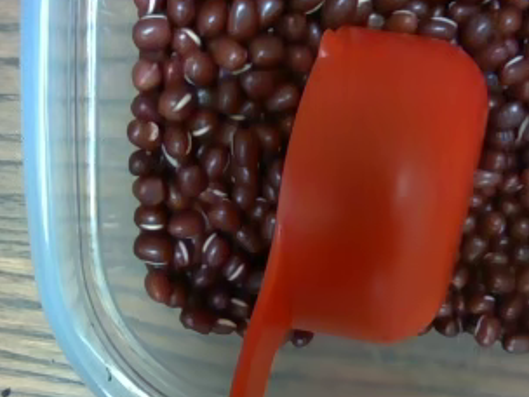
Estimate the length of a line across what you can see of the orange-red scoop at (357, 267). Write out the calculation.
Real size ≈ 3.5 cm
Endpoints: (272, 247), (444, 288)
Size in the image = √((444 − 272)² + (288 − 247)²) = 177 px
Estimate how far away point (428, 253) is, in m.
0.104
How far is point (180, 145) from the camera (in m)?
0.121
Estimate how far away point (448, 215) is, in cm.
10.4
